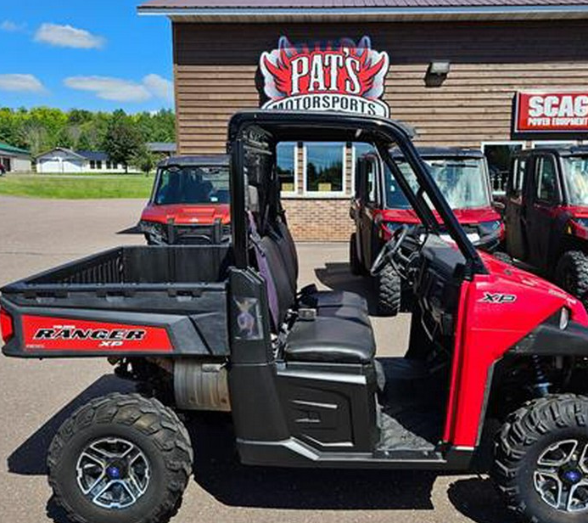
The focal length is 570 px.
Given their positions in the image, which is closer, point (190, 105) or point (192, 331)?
point (192, 331)

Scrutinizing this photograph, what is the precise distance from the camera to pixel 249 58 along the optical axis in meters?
12.9

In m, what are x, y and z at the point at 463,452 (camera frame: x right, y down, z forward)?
(0.82, 0.93, 2.69)

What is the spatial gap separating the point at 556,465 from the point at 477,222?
5.21 meters

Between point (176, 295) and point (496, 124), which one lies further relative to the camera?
point (496, 124)

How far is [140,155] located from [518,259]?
77.5 metres

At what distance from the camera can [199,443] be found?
3.67 m

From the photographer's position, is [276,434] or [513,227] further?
[513,227]

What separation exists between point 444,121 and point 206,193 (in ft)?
20.8

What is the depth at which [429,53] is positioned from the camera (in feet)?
41.7

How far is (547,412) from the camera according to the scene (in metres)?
2.64

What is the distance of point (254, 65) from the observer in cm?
1292

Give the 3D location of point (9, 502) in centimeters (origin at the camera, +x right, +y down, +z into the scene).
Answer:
(-154, 131, 312)

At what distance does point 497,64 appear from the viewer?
1264cm

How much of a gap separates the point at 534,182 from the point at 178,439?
24.1ft

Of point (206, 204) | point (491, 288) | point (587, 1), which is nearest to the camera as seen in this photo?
point (491, 288)

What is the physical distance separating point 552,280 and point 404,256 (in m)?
4.52

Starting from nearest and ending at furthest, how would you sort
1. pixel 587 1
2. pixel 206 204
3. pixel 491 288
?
pixel 491 288 → pixel 206 204 → pixel 587 1

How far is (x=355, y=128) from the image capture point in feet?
8.83

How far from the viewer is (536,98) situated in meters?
12.6

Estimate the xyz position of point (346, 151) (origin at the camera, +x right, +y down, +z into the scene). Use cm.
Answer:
(122, -254, 1314)

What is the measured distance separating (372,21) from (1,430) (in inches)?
447

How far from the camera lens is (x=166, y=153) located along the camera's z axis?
220 feet
